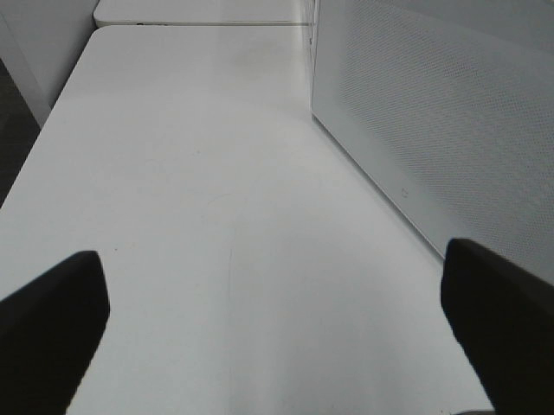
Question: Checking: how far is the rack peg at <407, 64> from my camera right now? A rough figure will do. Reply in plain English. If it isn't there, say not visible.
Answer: not visible

